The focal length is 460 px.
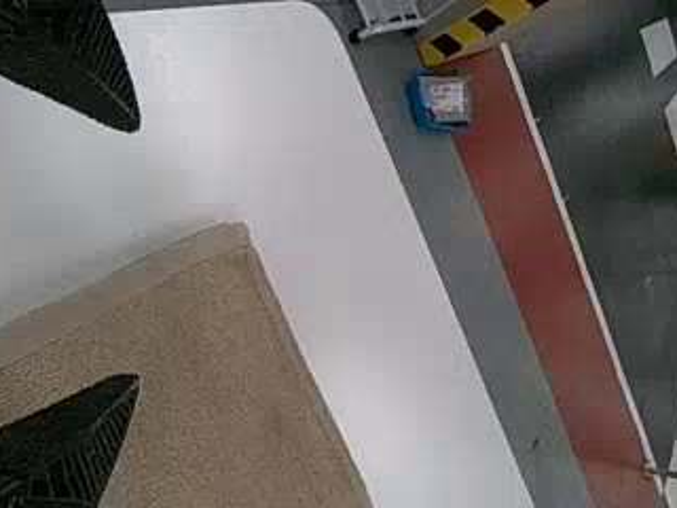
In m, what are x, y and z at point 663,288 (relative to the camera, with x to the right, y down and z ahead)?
(2.822, 0.304, 4.045)

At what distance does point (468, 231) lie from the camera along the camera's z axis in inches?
79.14

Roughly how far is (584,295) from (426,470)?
9.213 feet

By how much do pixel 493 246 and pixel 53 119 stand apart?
209.4 centimetres

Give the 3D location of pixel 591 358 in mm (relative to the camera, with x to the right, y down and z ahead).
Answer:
(1485, 617, 2730)

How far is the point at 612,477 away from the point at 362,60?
2.645 meters

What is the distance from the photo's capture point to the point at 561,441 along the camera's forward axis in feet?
7.480

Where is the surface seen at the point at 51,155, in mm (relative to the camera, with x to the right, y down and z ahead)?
(-152, -52, 236)

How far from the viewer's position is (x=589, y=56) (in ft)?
12.321

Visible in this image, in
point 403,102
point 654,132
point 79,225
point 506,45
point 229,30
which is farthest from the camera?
point 654,132

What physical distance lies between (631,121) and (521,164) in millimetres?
2586

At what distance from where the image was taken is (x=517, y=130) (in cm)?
255.5

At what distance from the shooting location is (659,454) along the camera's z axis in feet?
10.686

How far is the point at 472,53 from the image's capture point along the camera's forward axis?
2.339 m

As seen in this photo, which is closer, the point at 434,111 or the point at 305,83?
the point at 305,83

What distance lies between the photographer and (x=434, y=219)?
185.0cm

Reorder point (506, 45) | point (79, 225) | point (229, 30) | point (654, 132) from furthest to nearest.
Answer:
1. point (654, 132)
2. point (506, 45)
3. point (229, 30)
4. point (79, 225)

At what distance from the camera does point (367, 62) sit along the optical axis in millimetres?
1725

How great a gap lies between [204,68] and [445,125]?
5.695 ft

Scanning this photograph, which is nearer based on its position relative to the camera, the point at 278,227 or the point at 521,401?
the point at 278,227

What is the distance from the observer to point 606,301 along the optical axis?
3.053 metres

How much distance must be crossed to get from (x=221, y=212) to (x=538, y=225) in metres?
2.518

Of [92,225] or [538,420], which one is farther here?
[538,420]
